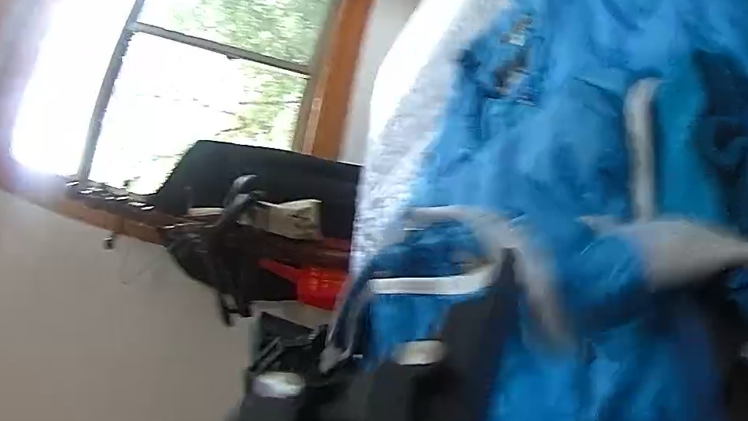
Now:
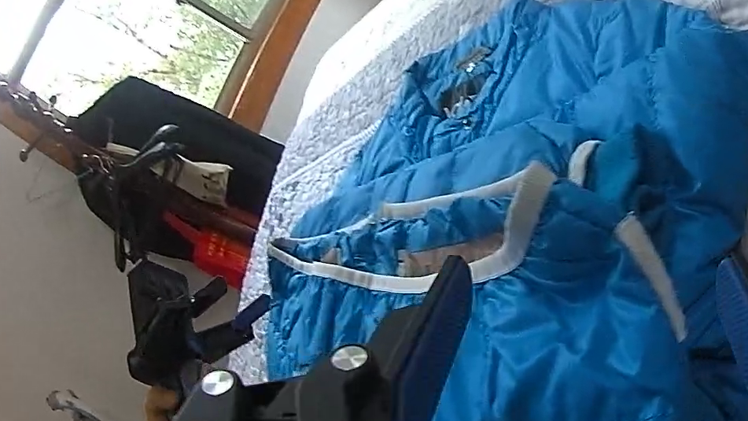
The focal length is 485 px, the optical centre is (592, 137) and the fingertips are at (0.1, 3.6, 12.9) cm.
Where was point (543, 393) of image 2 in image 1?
[639, 394]
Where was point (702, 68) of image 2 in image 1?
out of view
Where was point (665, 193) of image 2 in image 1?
[743, 121]
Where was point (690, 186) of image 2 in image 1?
out of view
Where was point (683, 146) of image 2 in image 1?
out of view
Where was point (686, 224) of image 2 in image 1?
out of view
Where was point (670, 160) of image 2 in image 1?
[740, 82]
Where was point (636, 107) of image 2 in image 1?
[690, 31]
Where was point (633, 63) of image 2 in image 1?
out of view
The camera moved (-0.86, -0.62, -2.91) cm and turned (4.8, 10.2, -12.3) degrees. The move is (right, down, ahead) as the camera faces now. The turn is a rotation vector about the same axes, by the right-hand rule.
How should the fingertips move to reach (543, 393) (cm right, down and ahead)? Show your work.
Same point in image 1: (639, 394)
Lens distortion: too large to triangulate
Depth by eye ~ 14.3 cm
Right of the camera ~ -1.6 cm
Down from the camera ~ 8.4 cm
Offset = (right, down, depth) - fingertips = (-1.6, 8.4, 14.3) - (0.1, 3.6, 12.9) = (-1.7, 4.8, 1.4) cm
Between the fingers? no
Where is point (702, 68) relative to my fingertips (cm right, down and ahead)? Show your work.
Same point in image 1: out of view, so can't triangulate
Depth by eye ~ 20.5 cm
Right of the camera ~ 4.8 cm
Down from the camera ~ -3.0 cm
Offset = (right, down, depth) - fingertips = (4.8, -3.0, 20.5) - (0.1, 3.6, 12.9) = (4.7, -6.6, 7.6) cm
Between the fingers? no
